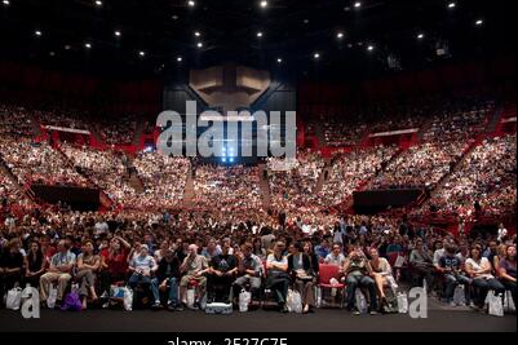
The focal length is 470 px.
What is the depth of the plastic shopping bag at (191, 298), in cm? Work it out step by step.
Edge pixels: (190, 288), (190, 308)
Physical size ≈ 36.9 cm
Size in the image = 308 - 288 = 20 px
Depth = focal length * physical size / size in the image = 470 * 36.9 / 20 = 867.1 cm
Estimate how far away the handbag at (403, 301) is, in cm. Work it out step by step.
Edge pixels: (401, 292), (403, 313)
Physical size ≈ 38.9 cm
Size in the image = sqrt((403 - 401)^2 + (313 - 292)^2) = 21 px
Depth = focal length * physical size / size in the image = 470 * 38.9 / 21 = 870.6 cm
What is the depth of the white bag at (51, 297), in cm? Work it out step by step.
Edge pixels: (52, 284), (49, 308)
Physical size ≈ 42.9 cm
Size in the image = sqrt((52 - 49)^2 + (308 - 284)^2) = 24 px
Depth = focal length * physical size / size in the image = 470 * 42.9 / 24 = 840.1 cm
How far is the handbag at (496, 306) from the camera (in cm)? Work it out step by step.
Edge pixels: (493, 294), (493, 315)
Physical size ≈ 37.8 cm
Size in the image = 315 - 294 = 21 px
Depth = focal length * physical size / size in the image = 470 * 37.8 / 21 = 846.0 cm
